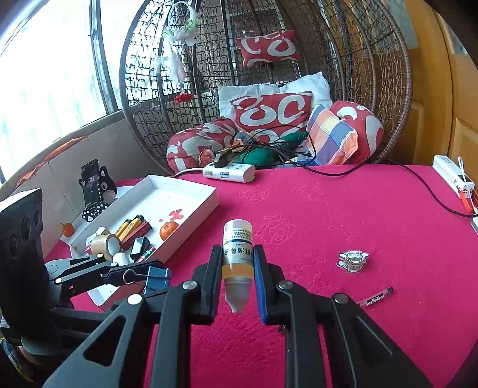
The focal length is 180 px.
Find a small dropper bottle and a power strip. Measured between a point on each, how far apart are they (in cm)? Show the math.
Small dropper bottle: pixel (237, 263), depth: about 10.5 cm
Power strip: pixel (228, 173), depth: about 42.2 cm
Offset in the image plane: about 10.3 cm
Depth offset = 42.2 - 10.5 = 31.7 cm
Total distance = sqrt(offset in the image plane^2 + depth offset^2) = sqrt(10.3^2 + 31.7^2) = 33.3 cm
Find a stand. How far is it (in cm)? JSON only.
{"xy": [107, 182], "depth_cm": 46.1}
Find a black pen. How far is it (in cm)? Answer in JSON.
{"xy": [375, 297], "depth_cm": 14.3}
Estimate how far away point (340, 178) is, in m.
0.35
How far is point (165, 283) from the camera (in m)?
0.14
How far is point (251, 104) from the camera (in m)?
0.76
